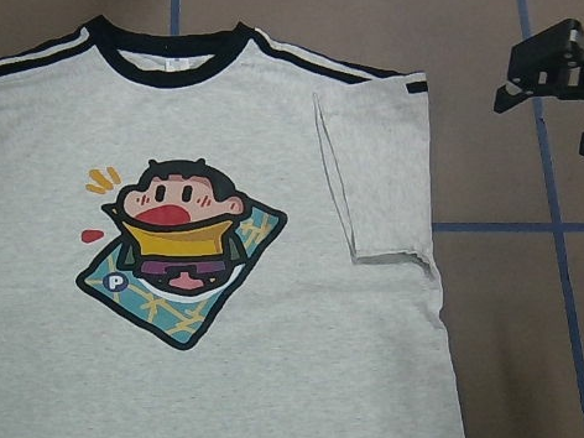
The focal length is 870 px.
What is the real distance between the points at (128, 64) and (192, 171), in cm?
15.3
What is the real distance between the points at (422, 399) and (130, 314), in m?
0.295
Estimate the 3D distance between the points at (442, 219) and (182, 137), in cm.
28.9
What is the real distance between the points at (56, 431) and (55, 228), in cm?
21.6
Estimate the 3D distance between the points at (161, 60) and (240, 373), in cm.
37.7
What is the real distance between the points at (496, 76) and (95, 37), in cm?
45.4
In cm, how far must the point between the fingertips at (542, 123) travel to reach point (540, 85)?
7.3
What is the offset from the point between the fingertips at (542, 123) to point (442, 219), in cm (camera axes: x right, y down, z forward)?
-3.7, 6.0, 16.8
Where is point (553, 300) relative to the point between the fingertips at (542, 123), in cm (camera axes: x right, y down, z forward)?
6.5, 14.5, 13.5
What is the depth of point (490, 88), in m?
0.972
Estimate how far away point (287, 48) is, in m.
0.974
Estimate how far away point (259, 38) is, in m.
0.977
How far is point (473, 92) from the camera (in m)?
0.967
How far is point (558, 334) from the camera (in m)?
0.858
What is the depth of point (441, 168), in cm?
92.7
